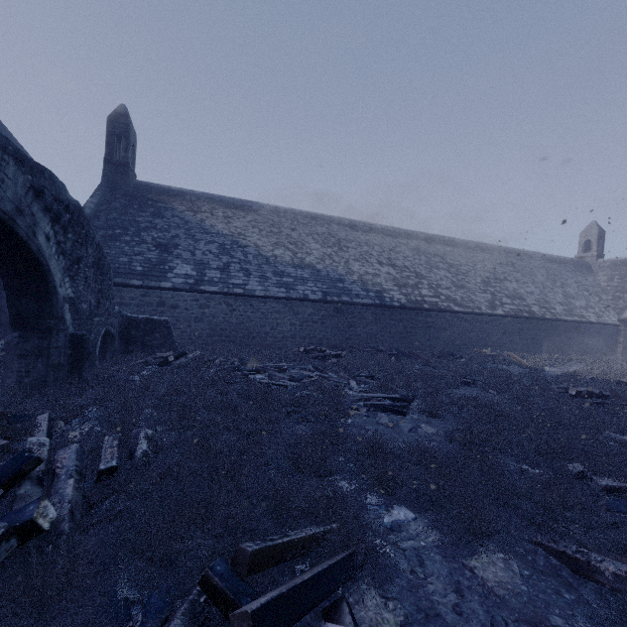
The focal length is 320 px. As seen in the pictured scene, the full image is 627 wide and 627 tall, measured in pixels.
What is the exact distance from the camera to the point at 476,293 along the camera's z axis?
2109cm

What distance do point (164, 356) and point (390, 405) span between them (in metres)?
7.45

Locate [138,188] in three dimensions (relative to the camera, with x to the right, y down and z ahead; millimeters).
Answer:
(-10076, -7223, 18232)

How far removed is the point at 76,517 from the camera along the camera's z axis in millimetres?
3072

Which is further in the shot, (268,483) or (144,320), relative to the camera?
(144,320)

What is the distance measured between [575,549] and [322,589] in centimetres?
274

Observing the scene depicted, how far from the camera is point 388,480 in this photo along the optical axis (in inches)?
170

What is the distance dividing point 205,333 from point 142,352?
336 cm

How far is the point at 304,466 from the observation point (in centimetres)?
452

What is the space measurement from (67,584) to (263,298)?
42.8 feet

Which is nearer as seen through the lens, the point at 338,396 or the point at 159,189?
the point at 338,396

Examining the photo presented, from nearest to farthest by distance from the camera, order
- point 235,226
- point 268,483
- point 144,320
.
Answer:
point 268,483
point 144,320
point 235,226

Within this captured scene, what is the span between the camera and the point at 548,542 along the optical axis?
11.3 feet

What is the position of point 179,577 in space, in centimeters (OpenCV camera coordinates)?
(-112, 219, 263)

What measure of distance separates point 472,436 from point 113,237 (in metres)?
16.2

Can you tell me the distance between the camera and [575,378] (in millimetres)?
12978

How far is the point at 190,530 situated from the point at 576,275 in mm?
35974

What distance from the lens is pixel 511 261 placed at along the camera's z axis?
2690 cm

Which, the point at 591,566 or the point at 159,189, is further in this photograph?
the point at 159,189

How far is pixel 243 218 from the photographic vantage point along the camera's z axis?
19250 mm

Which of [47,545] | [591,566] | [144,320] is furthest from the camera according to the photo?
[144,320]

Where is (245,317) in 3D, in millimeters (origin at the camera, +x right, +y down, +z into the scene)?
(-3208, 203, 14933)

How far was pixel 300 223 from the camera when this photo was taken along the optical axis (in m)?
21.0
